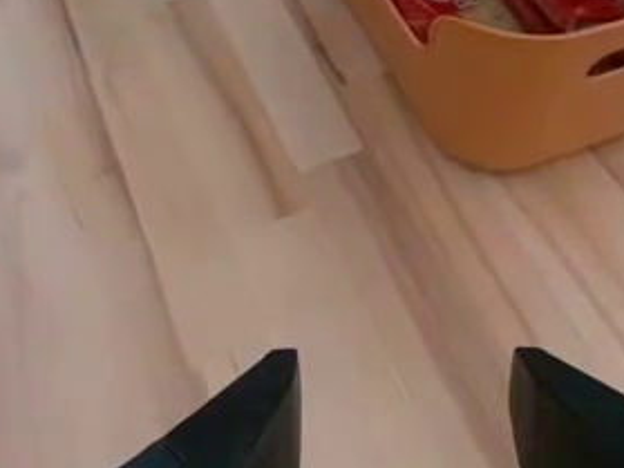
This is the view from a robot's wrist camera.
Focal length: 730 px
Input: What's the distance from my viewpoint to point column 126, row 146, in centimetres? Reply in plain English.
Output: Point column 126, row 146 sits 43.6 centimeters from the camera.
Input: Which is further into the scene, point column 439, row 285 or the basket near column 553, row 57? Reply in plain English.
Output: Of point column 439, row 285 and the basket near column 553, row 57, the one farther from the camera is point column 439, row 285.
Input: In this photo, does point column 535, row 83 lie less than 10 centimeters from the point the shot was taken from? Write 1 for yes and 0 for no.
Output: 0
Input: What's the camera depth reading for point column 600, row 68, in centimetres? Reply in plain English.
Output: The scene depth at point column 600, row 68 is 34.4 centimeters.
Input: What's the depth to point column 305, row 377, in centimetres? Reply in plain English.
Output: Point column 305, row 377 sits 35.1 centimeters from the camera.
Input: Camera-to-point column 224, row 256 range, in centimetres? Reply in plain English.
Output: The scene depth at point column 224, row 256 is 39.0 centimeters.
